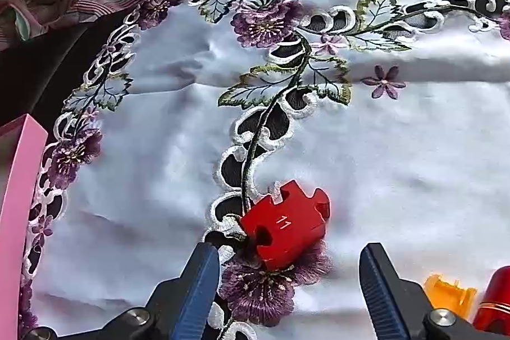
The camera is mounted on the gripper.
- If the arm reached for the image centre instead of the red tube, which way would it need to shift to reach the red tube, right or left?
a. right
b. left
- a. right
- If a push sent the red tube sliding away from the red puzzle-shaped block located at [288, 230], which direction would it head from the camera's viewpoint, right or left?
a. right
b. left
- a. right
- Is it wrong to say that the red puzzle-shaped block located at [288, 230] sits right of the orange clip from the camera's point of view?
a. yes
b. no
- a. yes
